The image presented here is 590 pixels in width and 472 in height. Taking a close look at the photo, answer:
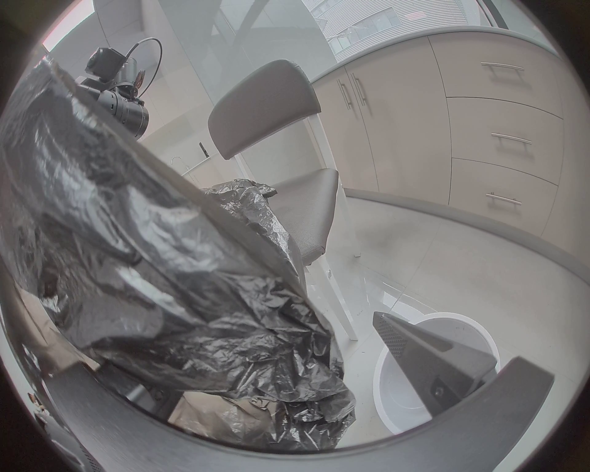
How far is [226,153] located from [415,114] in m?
0.727

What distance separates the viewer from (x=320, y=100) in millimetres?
676

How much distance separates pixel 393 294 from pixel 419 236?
324 millimetres

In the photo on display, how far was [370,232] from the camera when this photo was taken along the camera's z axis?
2.589ft

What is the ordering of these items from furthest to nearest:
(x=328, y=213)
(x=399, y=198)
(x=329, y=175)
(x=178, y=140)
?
(x=178, y=140) → (x=399, y=198) → (x=329, y=175) → (x=328, y=213)

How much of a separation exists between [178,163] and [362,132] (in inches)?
89.45

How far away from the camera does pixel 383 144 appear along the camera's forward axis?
61.1cm

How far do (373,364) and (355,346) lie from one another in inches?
3.22

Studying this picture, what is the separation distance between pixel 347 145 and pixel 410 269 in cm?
68.6

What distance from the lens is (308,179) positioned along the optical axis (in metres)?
0.428

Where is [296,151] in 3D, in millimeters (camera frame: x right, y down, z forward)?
(12, -526, 927)

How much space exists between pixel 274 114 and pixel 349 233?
51.5 centimetres

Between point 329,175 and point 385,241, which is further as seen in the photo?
point 385,241

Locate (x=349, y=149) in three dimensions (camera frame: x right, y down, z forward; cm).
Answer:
(29.8, -47.3, 77.7)

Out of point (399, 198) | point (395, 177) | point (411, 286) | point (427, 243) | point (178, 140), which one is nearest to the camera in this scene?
point (411, 286)

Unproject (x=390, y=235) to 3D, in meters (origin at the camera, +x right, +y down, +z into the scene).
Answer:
(0.472, -0.001, 0.713)

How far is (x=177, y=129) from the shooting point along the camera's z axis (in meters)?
1.615

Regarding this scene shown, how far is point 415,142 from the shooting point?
0.486m

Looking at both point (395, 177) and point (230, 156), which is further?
point (395, 177)

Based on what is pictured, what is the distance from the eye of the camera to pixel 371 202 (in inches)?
38.22

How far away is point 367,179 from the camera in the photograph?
828 millimetres

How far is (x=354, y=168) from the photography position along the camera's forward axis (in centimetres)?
84.4

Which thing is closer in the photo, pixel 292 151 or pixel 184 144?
pixel 292 151
